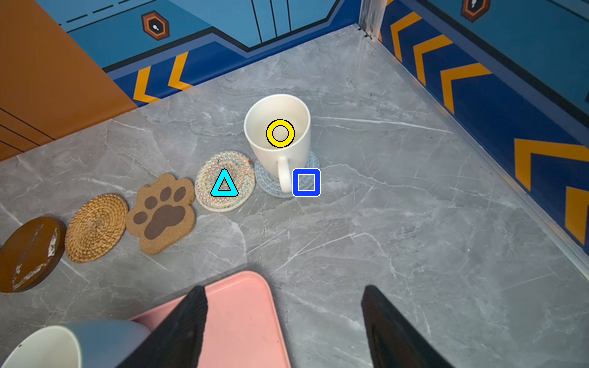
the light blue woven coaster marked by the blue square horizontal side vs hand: Right
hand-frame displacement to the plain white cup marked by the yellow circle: Left: 0.6 cm, then up: 0.4 cm, then forward: 24.1 cm
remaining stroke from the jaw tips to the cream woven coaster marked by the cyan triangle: 24.3 cm
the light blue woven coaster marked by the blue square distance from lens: 32.4 cm
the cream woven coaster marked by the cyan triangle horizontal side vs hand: Left
